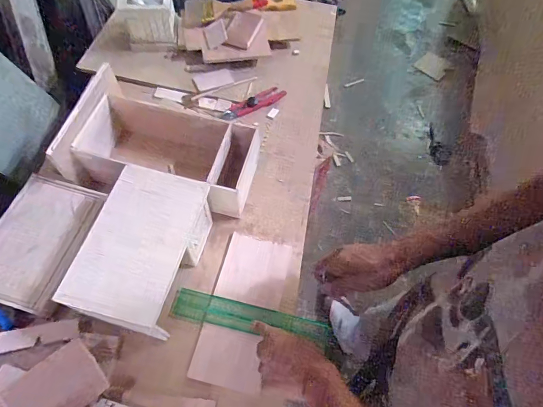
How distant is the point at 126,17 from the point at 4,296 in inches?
24.47

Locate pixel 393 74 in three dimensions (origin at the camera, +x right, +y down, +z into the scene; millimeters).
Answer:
(674, -714, 1955)

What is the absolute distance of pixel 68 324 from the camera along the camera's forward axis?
1.771 feet

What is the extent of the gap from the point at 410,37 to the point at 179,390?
2.396 meters

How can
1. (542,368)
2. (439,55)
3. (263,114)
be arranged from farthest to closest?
1. (439,55)
2. (263,114)
3. (542,368)

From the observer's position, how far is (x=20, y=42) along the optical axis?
92.4 cm

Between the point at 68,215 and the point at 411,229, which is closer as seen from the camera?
the point at 68,215

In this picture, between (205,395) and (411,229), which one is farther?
(411,229)

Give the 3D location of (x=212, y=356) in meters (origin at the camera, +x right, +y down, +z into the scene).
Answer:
(-0.093, 0.244, 0.553)

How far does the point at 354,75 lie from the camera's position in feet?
7.124

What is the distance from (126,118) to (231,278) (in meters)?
0.375

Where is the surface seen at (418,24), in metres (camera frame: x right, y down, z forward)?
(1.002, -1.213, 2.405)

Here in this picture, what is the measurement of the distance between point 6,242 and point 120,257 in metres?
0.232

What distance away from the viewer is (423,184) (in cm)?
166.6

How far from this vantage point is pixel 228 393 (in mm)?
527

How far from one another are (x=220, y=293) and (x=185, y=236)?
125 millimetres

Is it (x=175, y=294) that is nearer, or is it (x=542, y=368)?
(x=542, y=368)

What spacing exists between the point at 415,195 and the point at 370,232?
1.005ft

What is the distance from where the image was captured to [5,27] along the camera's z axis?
0.913m

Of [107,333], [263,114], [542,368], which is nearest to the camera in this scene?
[542,368]

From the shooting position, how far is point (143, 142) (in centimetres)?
72.4

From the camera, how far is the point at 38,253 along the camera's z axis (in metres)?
0.569

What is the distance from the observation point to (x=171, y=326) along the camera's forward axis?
572 millimetres
